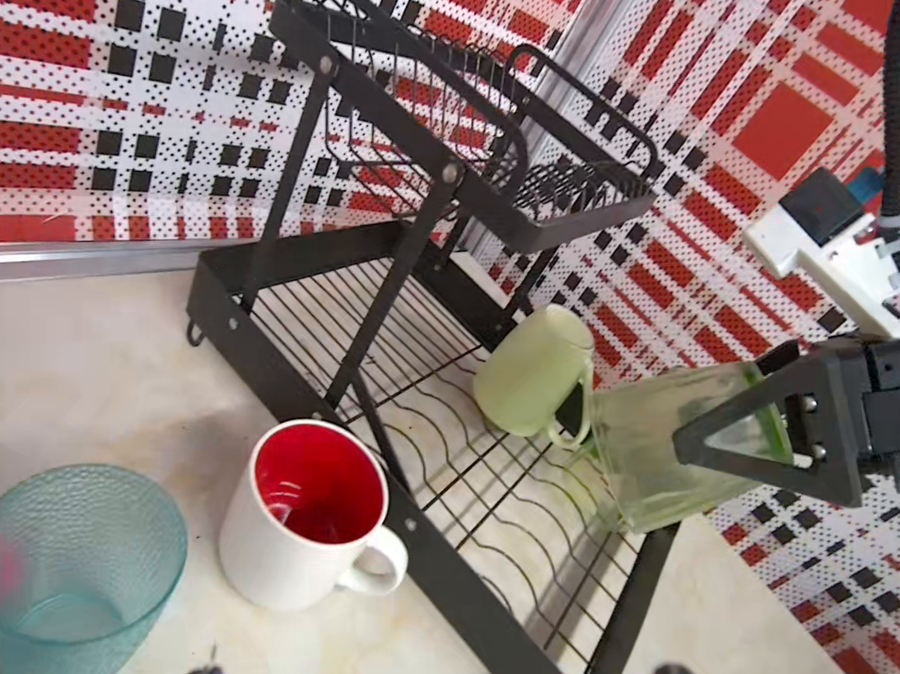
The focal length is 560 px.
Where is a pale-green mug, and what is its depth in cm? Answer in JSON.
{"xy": [534, 369], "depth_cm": 50.4}
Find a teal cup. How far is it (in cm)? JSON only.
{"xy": [75, 571], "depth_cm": 28.7}
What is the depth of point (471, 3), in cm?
58.2
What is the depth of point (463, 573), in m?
0.352
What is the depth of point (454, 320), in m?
0.657
